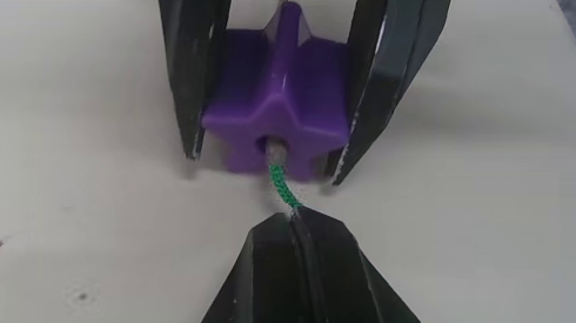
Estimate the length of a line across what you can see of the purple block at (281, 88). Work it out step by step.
Actual span ~ 2.8 cm
Edge pixels: (219, 81), (344, 96)
Apparent span = sqrt((344 - 219)**2 + (96 - 81)**2) = 126 px
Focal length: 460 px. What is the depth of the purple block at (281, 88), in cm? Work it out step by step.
Depth = focal length * actual span / apparent span = 460 * 2.8 / 126 = 10.2 cm
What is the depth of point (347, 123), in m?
0.098
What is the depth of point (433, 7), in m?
0.092
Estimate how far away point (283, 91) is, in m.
0.092
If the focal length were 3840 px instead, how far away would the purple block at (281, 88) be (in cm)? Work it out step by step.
Depth = focal length * actual span / apparent span = 3840 * 2.8 / 126 = 85.3 cm
